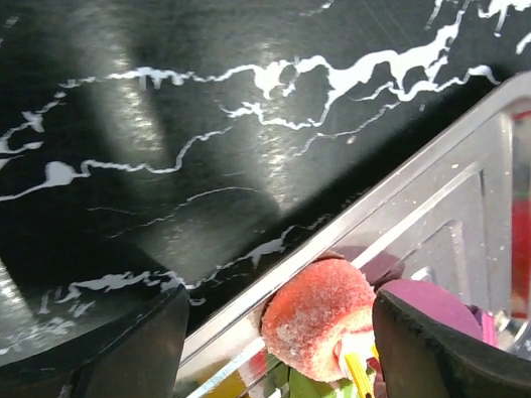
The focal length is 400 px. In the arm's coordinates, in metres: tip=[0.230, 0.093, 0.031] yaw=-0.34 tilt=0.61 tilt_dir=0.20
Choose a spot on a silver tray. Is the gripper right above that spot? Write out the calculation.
Silver tray: pixel (433, 222)
Spot straight below the gripper: (258, 274)
Gap right in the picture ≈ 0.102 m
Gap up in the picture ≈ -0.004 m
Picture right, in the arm's axes = (cos(yaw), sin(yaw)) = (cos(-0.34), sin(-0.34)) = (0.943, -0.333)
Picture up, in the arm's axes = (-sin(yaw), cos(yaw)) = (0.333, 0.943)
Move = gap right × picture right + gap up × picture up = 0.102 × (0.943, -0.333) + (-0.004) × (0.333, 0.943) = (0.095, -0.038) m
Goal = tip + move = (0.230, 0.093) + (0.095, -0.038) = (0.325, 0.055) m
Length of the move = √(0.095² + (-0.038)²) = 0.102 m
Lined up (within 0.02 m)? 0.102 ≥ 0.02, so no
